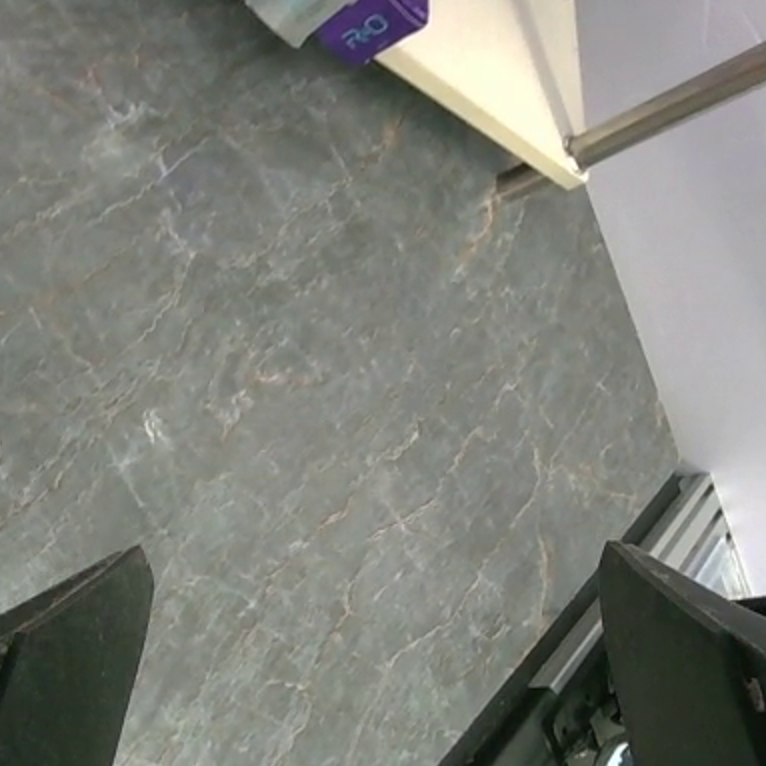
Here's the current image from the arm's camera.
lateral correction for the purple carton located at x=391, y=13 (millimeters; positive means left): -7
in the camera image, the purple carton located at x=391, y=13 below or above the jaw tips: above
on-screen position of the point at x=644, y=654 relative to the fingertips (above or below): below
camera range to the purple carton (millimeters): 382
